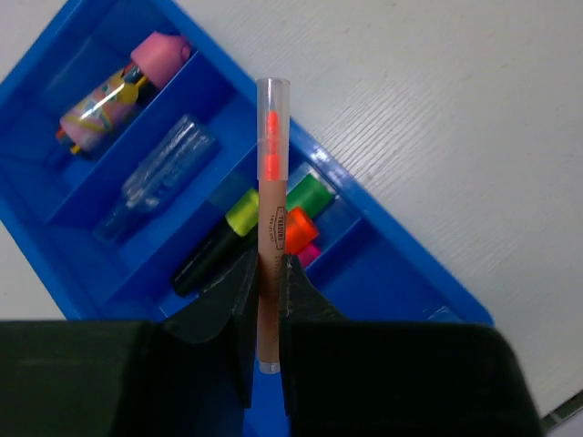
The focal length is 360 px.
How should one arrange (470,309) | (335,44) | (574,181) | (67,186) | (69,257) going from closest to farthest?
1. (470,309)
2. (574,181)
3. (69,257)
4. (335,44)
5. (67,186)

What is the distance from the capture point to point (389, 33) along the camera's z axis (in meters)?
0.281

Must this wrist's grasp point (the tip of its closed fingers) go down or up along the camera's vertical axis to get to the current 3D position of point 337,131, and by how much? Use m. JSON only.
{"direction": "up", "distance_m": 0.089}

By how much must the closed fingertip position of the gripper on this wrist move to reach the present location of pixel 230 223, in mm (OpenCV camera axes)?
(-36, -16, 130)

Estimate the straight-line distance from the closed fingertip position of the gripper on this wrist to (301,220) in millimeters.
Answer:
104

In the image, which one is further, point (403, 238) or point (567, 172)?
point (567, 172)

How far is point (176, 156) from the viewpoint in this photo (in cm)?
28.9

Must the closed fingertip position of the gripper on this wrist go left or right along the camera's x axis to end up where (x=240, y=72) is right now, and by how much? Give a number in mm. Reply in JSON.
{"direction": "left", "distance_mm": 22}

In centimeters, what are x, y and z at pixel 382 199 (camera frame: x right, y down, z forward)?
(7.5, -1.7, 27.5)

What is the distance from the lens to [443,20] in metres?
0.272

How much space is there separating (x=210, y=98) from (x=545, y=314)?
297 millimetres

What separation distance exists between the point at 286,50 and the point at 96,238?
23.2 cm

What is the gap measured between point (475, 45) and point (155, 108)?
0.245 meters

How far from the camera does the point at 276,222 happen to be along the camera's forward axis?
5.46 inches

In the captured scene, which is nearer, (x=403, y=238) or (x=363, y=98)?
(x=403, y=238)

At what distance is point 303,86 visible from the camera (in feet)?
0.971

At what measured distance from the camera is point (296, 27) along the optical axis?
301 mm

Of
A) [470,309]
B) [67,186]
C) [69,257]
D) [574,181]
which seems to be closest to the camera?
[470,309]

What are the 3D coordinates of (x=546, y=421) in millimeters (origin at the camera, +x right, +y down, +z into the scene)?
(177, 135, 240)

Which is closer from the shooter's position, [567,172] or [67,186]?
[567,172]

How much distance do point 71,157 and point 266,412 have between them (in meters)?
0.294

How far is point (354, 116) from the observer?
28.4cm

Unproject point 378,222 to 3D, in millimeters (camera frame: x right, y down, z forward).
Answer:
(51, 0, 193)

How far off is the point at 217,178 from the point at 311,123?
0.092 meters

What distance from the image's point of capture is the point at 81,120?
0.289 m

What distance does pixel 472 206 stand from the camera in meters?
0.259

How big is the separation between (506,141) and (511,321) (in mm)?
128
